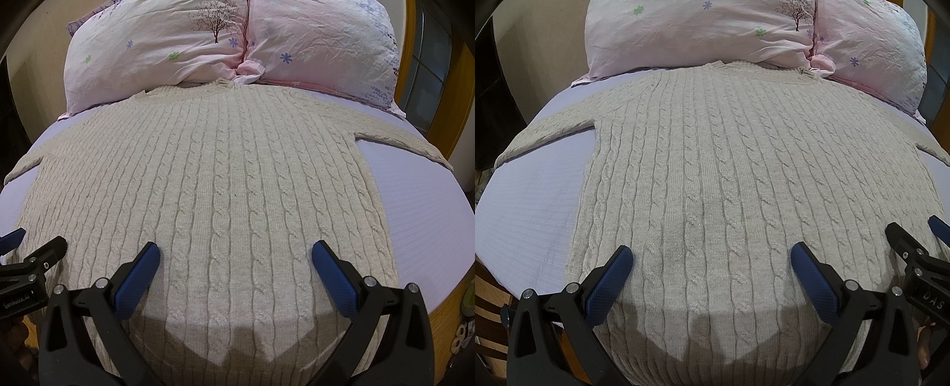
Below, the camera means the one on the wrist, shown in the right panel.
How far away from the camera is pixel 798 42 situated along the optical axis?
10.81 inches

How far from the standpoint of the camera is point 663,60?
308 mm

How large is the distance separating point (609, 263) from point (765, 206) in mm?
115

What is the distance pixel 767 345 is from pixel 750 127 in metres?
0.200

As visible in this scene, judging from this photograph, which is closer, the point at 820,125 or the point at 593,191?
the point at 593,191

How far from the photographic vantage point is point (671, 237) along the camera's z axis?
13.1 cm

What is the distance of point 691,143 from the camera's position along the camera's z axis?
181 millimetres

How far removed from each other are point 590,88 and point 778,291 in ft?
1.576

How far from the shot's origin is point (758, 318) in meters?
0.098

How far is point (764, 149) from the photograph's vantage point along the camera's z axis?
0.175 m

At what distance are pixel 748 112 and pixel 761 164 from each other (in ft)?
0.281

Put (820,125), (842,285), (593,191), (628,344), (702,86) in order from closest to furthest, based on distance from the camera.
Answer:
(842,285) < (628,344) < (593,191) < (820,125) < (702,86)

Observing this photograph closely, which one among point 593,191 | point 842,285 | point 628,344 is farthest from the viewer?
point 593,191

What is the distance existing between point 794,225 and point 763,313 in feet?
0.221

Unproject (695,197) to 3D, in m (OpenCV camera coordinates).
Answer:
(-0.013, 0.003, 0.147)

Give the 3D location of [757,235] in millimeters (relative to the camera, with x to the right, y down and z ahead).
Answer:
(32, 30, 129)

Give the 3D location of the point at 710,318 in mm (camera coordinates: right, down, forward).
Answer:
(-1, 79, 100)

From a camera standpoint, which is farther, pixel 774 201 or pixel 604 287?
pixel 774 201

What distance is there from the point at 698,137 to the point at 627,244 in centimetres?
12.1

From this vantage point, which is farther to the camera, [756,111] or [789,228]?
[756,111]

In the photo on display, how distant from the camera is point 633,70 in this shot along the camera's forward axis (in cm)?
33.0

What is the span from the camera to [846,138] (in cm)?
18.5

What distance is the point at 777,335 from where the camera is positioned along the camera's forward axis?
0.089 m
